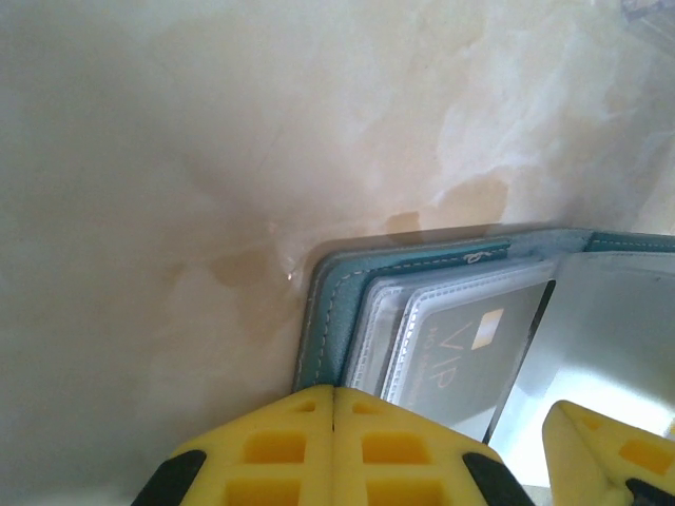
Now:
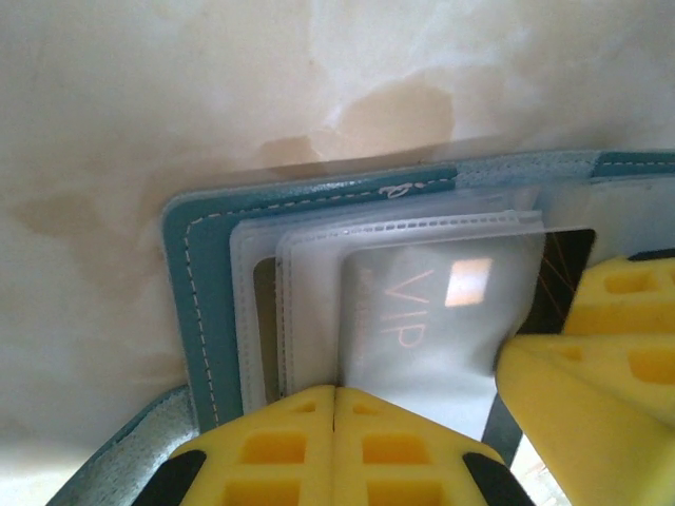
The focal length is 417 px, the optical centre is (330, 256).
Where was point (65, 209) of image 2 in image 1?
[247, 263]
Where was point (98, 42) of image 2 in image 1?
[312, 135]
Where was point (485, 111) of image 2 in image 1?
[525, 197]
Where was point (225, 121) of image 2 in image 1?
[372, 198]
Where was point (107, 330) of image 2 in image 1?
[239, 370]
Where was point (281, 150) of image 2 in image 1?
[399, 222]
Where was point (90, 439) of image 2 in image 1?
hidden
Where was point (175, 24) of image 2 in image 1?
[362, 125]
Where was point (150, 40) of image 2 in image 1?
[344, 136]
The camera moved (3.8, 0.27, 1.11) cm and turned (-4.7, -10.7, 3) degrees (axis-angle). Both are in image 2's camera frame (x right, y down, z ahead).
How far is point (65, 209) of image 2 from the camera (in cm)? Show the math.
In image 1: (247, 263)
Lens distortion: small
With the camera's turn undone = (247, 263) rotated by (4.7, 10.7, -3) degrees = (325, 231)
Parallax in x = 325 - 65 = 260 px
Pixels from centre = 325 - 330 = -5 px
Depth = (focal length * move right - pixels from centre * move ahead) / parallax = (417 * 3.8 - (-5) * 1.11) / 260 = (1584.6 - (-5.55)) / 260 = 1590.15 / 260 = 6.1 cm
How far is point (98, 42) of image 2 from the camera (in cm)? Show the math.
In image 1: (312, 135)
Lens distortion: small
With the camera's turn undone = (312, 135) rotated by (4.7, 10.7, -3) degrees = (383, 95)
Parallax in x = 383 - 98 = 285 px
Pixels from centre = 383 - 330 = 53 px
Depth = (focal length * move right - pixels from centre * move ahead) / parallax = (417 * 3.8 - 53 * 1.11) / 285 = (1584.6 - 58.83) / 285 = 1525.77 / 285 = 5.4 cm
